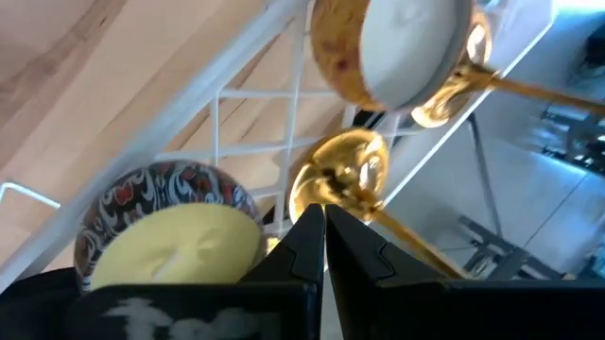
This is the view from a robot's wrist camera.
the camera and the low cup at (175, 231) less than 0.2 m apart? Reply YES or NO.

YES

